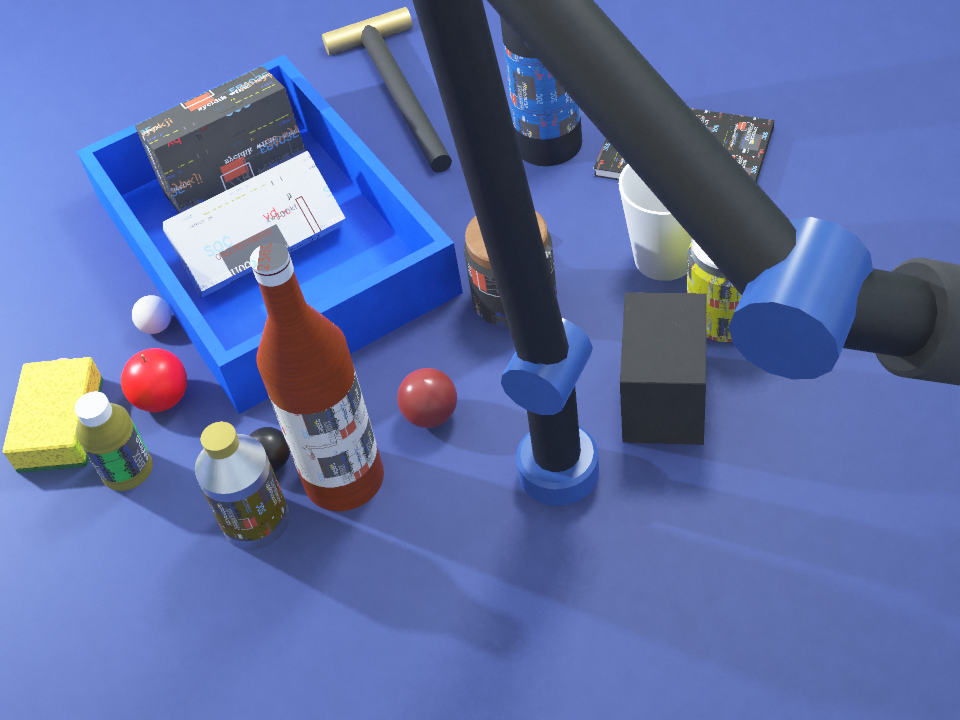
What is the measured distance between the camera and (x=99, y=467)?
1.23m

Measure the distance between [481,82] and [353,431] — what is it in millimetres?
389

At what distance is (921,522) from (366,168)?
0.66 meters

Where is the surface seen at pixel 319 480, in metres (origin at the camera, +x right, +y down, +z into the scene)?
(-0.143, 0.107, 1.181)

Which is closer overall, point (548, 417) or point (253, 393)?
point (548, 417)

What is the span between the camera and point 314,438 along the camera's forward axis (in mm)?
1128

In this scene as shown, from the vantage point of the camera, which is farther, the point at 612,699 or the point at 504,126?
the point at 612,699

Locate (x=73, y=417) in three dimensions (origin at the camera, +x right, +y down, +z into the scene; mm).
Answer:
(-391, 55, 1275)

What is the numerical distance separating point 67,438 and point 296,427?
0.904 feet

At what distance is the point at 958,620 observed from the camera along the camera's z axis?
1.08 meters

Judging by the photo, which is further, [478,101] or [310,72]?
[310,72]

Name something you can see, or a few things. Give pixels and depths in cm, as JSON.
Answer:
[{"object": "box", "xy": [252, 221], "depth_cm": 138.8}, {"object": "sponge", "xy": [49, 415], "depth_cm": 128.0}]

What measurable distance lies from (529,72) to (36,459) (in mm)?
627

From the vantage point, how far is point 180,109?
144.8 centimetres

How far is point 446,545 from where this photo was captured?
1.18 metres

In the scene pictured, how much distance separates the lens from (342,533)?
1203mm

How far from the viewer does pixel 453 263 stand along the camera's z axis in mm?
1332

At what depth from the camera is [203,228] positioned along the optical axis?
4.514 feet
